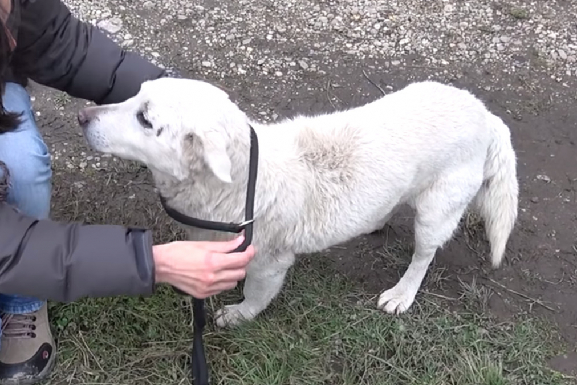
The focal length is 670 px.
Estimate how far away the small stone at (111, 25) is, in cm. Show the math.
Opposite edges: (97, 26), (122, 20)
Physical span ≈ 14.7 cm
Apparent span = √((122 - 97)² + (26 - 20)²) = 26 px
Distance from the camera = focal length × physical span / apparent span = 670 × 14.7 / 26 = 378.8 cm
